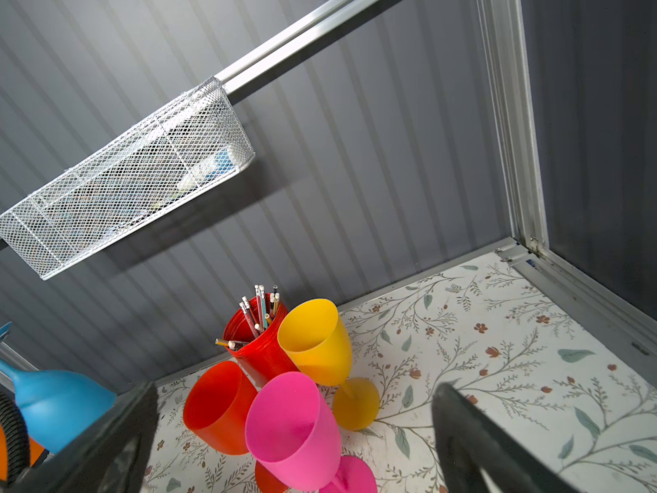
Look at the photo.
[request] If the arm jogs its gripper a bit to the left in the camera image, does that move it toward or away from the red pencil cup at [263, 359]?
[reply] toward
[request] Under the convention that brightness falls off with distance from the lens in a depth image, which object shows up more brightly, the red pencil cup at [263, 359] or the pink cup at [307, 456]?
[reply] the pink cup
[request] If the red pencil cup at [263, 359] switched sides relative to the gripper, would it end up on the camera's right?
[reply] yes
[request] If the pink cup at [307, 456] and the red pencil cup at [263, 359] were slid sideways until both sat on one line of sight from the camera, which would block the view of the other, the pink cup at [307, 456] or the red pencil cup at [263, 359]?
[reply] the pink cup
